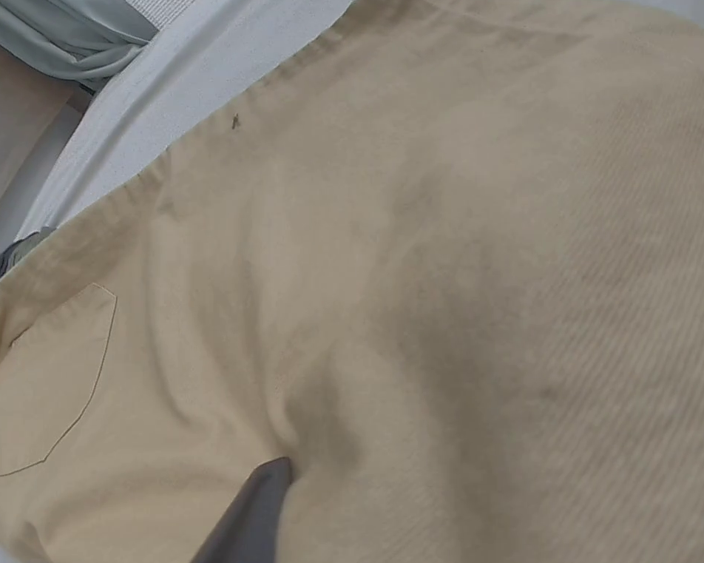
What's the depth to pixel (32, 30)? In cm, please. In this image, the depth of pixel (32, 30) is roughly 74.4 centimetres.
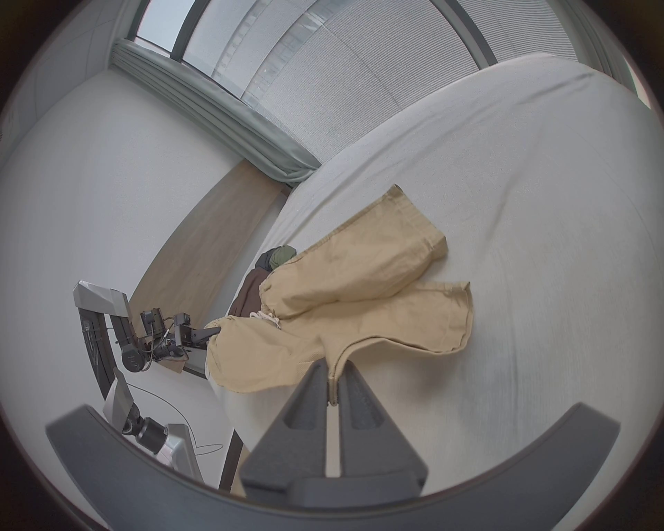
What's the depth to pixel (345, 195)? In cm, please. In this image, the depth of pixel (345, 195) is roughly 56.1 centimetres.
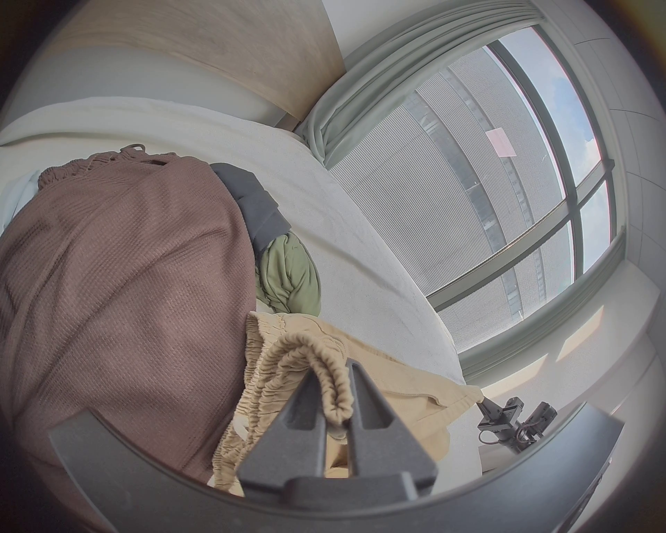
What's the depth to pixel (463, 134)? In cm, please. In this image, the depth of pixel (463, 134) is roughly 82.4 centimetres.
